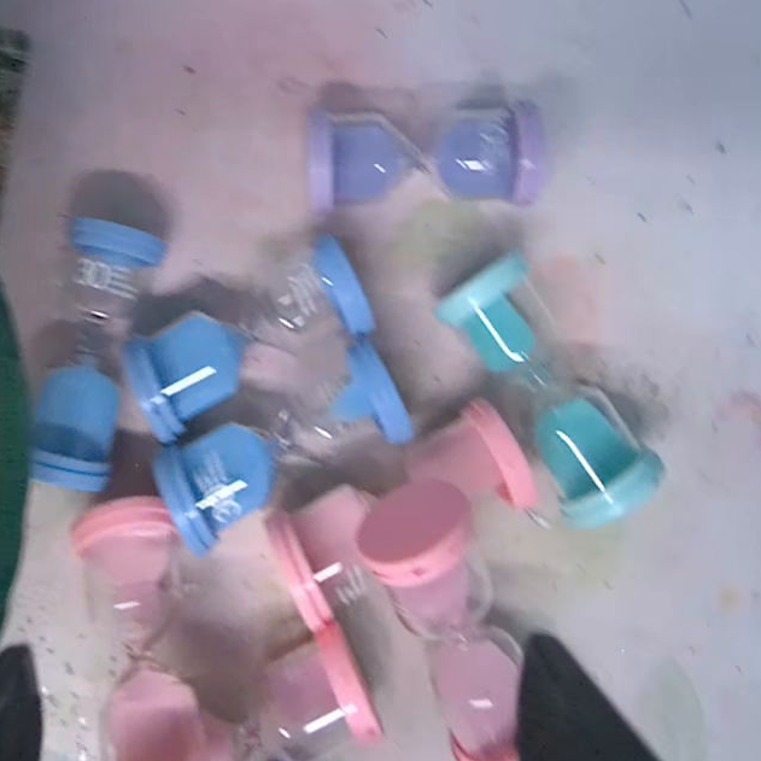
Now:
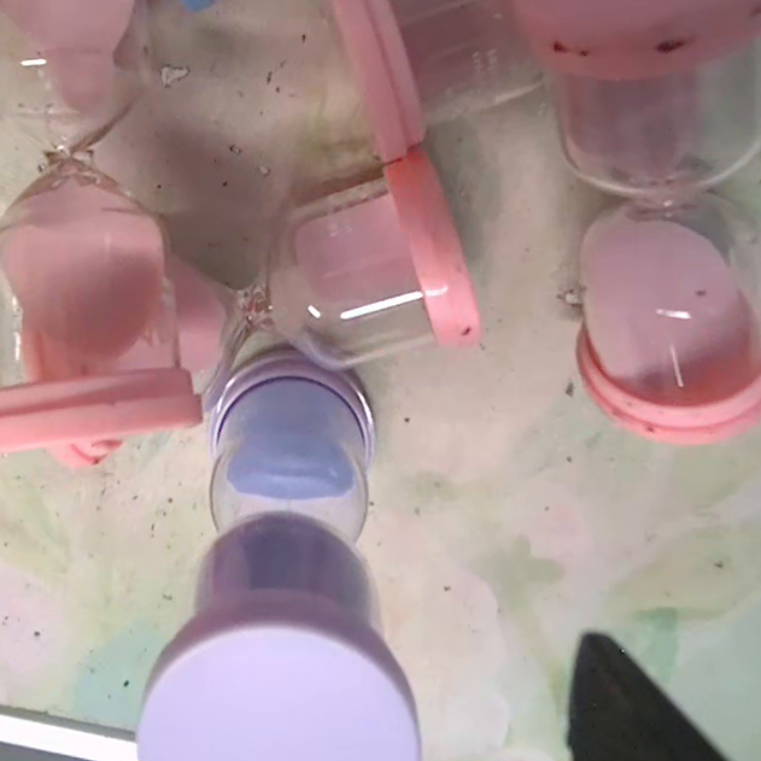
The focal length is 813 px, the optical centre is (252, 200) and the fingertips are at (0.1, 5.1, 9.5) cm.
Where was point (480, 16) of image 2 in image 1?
[347, 547]
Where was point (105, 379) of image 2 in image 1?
out of view
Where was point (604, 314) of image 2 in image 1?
[451, 710]
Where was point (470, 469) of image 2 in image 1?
out of view
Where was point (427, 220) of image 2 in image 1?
[339, 664]
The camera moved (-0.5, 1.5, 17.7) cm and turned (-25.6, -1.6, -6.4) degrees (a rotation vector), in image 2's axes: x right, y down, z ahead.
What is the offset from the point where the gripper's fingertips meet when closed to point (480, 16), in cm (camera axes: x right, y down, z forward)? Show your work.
Same point in image 1: (347, 547)
Lens distortion: small, but non-square pixels can throw off triangulation
Depth ≈ 16.7 cm
Right of the camera ≈ 4.7 cm
Down from the camera ≈ -3.5 cm
Offset = (right, down, depth) - fingertips = (4.7, -3.5, 16.7) - (0.1, 5.1, 9.5) = (4.6, -8.6, 7.2) cm
Would closing now pinch that exact spot? no
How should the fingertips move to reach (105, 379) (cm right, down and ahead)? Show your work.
Same point in image 1: out of view, so can't triangulate
Depth ≈ 14.7 cm
Right of the camera ≈ -2.7 cm
Down from the camera ≈ 3.0 cm
Offset = (right, down, depth) - fingertips = (-2.7, 3.0, 14.7) - (0.1, 5.1, 9.5) = (-2.8, -2.1, 5.2) cm
Would closing now pinch that exact spot? no
